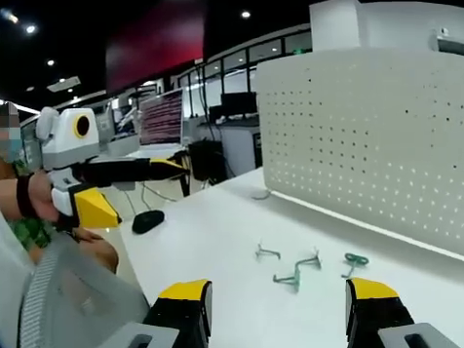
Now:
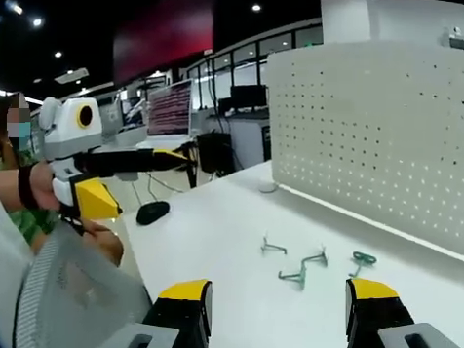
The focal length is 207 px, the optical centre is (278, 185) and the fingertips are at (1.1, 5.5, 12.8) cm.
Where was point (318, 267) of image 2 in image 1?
[312, 270]
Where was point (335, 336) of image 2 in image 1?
[332, 337]
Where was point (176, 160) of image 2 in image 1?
[174, 169]
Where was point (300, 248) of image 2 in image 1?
[294, 251]
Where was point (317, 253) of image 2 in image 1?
[310, 257]
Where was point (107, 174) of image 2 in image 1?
[105, 184]
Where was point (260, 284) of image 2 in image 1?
[256, 287]
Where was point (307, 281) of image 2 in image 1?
[302, 283]
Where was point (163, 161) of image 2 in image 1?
[160, 170]
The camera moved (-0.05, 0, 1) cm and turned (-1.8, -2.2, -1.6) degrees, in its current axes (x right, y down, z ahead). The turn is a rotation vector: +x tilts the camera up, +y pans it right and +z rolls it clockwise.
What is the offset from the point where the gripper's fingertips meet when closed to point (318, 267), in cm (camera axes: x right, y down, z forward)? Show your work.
Same point in image 1: (312, 270)
Lens distortion: small
Corrected for the turn = (312, 270) rotated by (1.8, 2.2, 1.6) degrees = (317, 264)
Parallax in y = 264 - 267 = -3 px, too small to triangulate
Depth ≈ 31.9 cm
Right of the camera ≈ 6.6 cm
Down from the camera ≈ 13.6 cm
Offset = (right, down, depth) - fingertips = (6.6, 13.6, 31.9) - (1.1, 5.5, 12.8) = (5.5, 8.1, 19.1) cm
Would the fingertips close on that exact spot? no
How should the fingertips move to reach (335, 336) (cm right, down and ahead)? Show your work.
Same point in image 1: (332, 337)
Lens distortion: too large to triangulate
Depth ≈ 20.1 cm
Right of the camera ≈ 7.2 cm
Down from the camera ≈ 19.0 cm
Offset = (right, down, depth) - fingertips = (7.2, 19.0, 20.1) - (1.1, 5.5, 12.8) = (6.1, 13.5, 7.3) cm
Would the fingertips close on that exact spot? no
